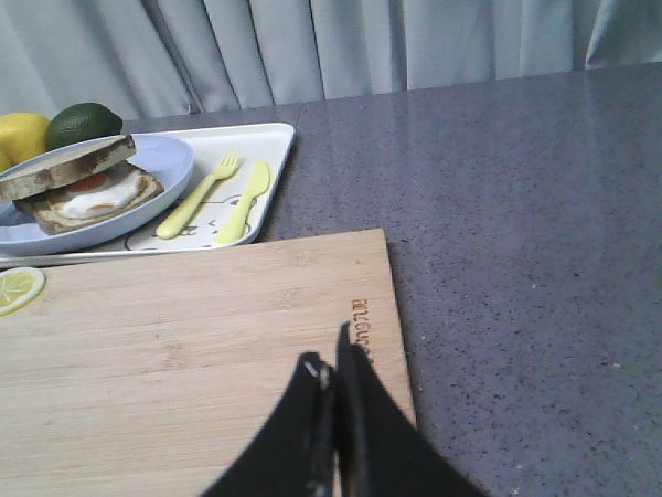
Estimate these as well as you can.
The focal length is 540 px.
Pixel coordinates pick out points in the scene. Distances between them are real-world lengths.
Query: For the log: distance between the spot at pixel x=14, y=392 and the spot at pixel x=157, y=260? Round it.
Result: Straight line: 14 cm.
Query: Which is the closer of the two, the spot at pixel x=14, y=392 or the spot at pixel x=172, y=303?
Result: The spot at pixel x=14, y=392 is closer to the camera.
Query: The spot at pixel x=430, y=441 is it farther from camera than the spot at pixel x=4, y=356?
Result: nope
Query: Tell me if the spot at pixel x=8, y=188 is nearer to the camera than 100 cm.
Result: yep
Query: Depth to the spot at pixel x=658, y=168, please. Round it.
Result: Somewhere near 48 cm.
Query: Please verify whether the lens is less than 80 cm from the spot at pixel x=157, y=260.
Result: yep
